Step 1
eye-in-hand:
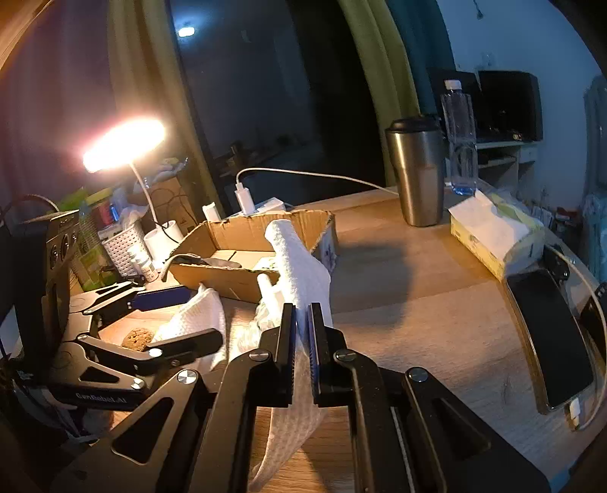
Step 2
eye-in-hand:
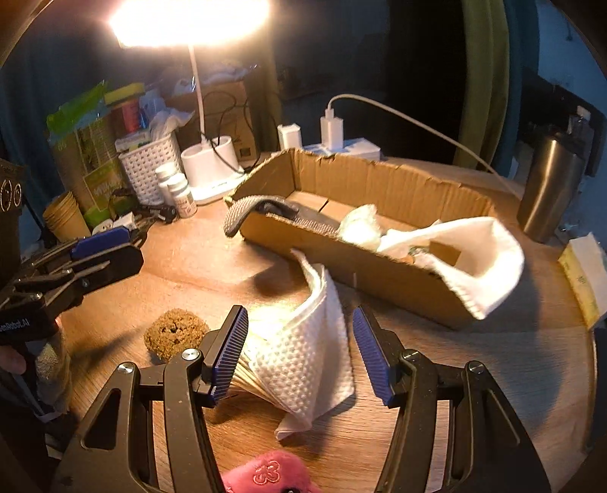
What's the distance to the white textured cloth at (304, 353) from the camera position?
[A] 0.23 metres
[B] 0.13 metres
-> B
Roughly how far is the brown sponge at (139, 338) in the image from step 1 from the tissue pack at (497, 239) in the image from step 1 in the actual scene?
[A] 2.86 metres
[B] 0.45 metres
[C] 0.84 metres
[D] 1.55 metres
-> B
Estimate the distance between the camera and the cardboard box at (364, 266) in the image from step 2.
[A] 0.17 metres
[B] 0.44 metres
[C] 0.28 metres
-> A
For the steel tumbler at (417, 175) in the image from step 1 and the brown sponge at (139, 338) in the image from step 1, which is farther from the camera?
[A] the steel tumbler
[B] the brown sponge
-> A
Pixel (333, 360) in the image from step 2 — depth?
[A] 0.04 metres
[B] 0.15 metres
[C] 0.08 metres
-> B
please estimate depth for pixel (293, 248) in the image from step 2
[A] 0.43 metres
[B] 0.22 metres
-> B
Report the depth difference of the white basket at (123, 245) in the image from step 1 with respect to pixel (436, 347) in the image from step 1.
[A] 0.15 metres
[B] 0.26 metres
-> B
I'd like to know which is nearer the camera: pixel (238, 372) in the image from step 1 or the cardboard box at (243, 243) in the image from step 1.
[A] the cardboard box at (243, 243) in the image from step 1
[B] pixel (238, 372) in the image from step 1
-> B
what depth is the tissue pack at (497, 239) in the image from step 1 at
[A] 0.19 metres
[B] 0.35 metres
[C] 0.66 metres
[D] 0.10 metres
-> A
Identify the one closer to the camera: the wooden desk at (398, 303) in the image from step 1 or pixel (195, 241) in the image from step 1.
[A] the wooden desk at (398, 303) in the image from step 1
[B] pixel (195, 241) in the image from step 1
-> A
